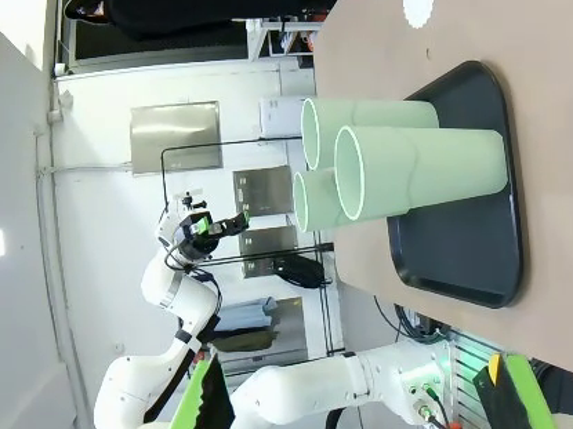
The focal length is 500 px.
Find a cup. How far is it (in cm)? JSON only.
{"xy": [392, 168], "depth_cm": 42.8}
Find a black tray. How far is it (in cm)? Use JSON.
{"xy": [456, 250], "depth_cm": 60.9}
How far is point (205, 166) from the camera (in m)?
4.241
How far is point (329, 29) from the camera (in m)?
1.023
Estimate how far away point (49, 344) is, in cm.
331.6
